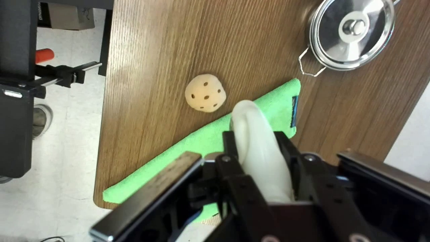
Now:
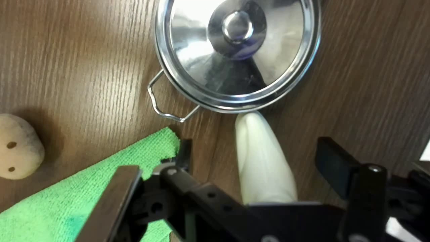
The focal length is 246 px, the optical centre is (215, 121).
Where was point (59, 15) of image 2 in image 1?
[240, 15]
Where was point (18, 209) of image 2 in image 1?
[205, 130]
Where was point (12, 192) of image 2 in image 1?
[193, 122]
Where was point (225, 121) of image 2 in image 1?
[325, 76]
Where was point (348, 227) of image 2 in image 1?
on the gripper
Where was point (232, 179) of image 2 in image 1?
[323, 109]
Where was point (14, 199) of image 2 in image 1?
[193, 126]
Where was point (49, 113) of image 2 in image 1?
[224, 73]
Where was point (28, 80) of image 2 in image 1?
[215, 53]
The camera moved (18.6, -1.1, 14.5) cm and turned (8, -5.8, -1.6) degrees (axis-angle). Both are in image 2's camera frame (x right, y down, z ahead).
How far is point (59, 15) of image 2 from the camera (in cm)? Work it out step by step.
In image 1: (240, 15)
Lens distortion: small
Corrected for the turn = (240, 15) rotated by (-8, 5.8, 1.6) degrees = (266, 53)
Shift in x = 266 - 59 = 207 px
Pixels from centre = 266 - 215 = 51 px
Depth = (focal length × move right - pixels from centre × move ahead) / shift = (246 × 18.6 - 51 × 14.5) / 207 = (4575.6 - 739.5) / 207 = 3836.1 / 207 = 18.5 cm
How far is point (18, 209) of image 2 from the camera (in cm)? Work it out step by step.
In image 1: (205, 130)
Lens distortion: small
Corrected for the turn = (205, 130) rotated by (-8, 5.8, 1.6) degrees = (229, 165)
Shift in x = 229 - 18 = 211 px
Pixels from centre = 229 - 215 = 14 px
Depth = (focal length × move right - pixels from centre × move ahead) / shift = (246 × 18.6 - 14 × 14.5) / 211 = (4575.6 - 203) / 211 = 4372.6 / 211 = 20.7 cm
